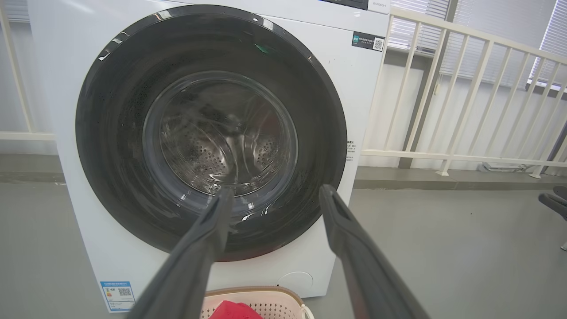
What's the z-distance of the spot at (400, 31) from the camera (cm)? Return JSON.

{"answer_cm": 130.4}

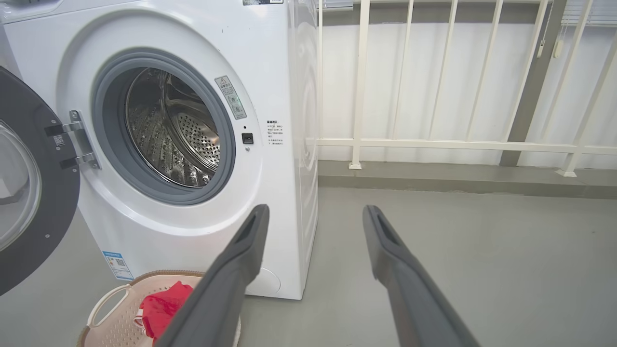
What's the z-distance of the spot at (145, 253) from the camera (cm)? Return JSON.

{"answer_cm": 64.7}

